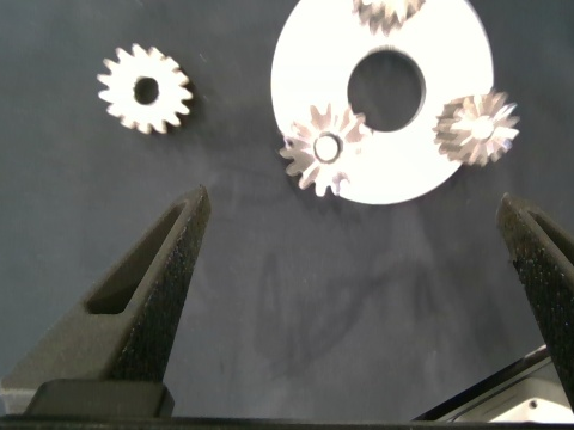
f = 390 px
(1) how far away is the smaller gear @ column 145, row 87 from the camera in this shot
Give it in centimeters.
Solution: 20.8 centimeters
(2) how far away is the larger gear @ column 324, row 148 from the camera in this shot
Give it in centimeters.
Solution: 21.4 centimeters
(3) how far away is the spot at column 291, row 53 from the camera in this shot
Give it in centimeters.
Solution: 22.3 centimeters
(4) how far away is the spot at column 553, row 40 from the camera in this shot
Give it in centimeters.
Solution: 24.0 centimeters
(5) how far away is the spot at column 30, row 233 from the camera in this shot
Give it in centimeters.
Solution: 23.5 centimeters
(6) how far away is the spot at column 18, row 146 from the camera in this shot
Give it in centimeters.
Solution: 22.4 centimeters
